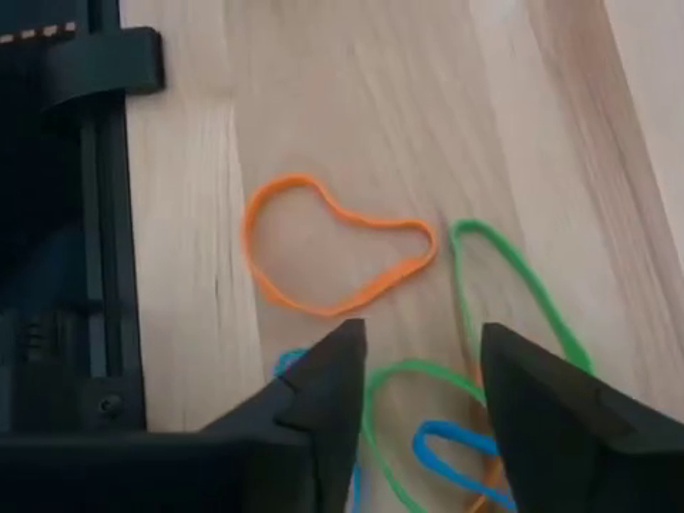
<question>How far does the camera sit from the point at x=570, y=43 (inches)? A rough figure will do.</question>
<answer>6 inches</answer>
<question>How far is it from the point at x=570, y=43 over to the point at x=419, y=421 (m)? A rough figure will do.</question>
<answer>0.14 meters</answer>
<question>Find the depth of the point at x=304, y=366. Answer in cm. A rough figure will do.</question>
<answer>8 centimeters</answer>
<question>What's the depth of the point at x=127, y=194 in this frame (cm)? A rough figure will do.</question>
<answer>18 centimeters</answer>
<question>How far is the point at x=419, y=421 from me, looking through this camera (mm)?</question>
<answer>143 millimeters</answer>
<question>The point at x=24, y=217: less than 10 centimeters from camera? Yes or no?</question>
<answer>no</answer>
